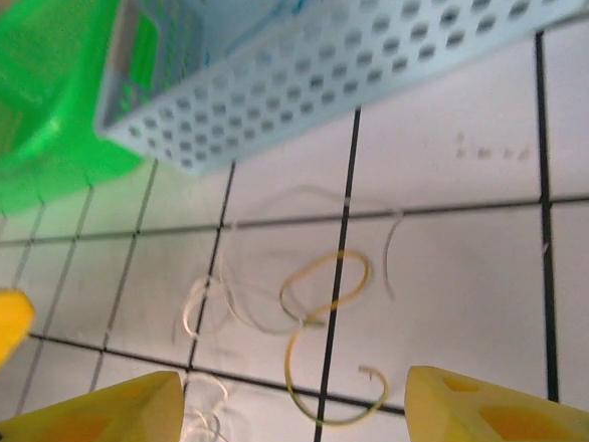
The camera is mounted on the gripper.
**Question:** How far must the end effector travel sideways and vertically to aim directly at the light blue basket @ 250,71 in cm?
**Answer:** I'd say 2.0cm left and 6.0cm up.

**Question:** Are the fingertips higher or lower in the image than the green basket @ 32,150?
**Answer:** In the image, the fingertips appear lower than the green basket @ 32,150.

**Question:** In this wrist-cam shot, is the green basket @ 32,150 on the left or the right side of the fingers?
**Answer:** It's left for the green basket @ 32,150.

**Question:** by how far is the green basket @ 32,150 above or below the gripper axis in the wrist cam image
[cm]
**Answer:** 0.5cm up in the wrist view.

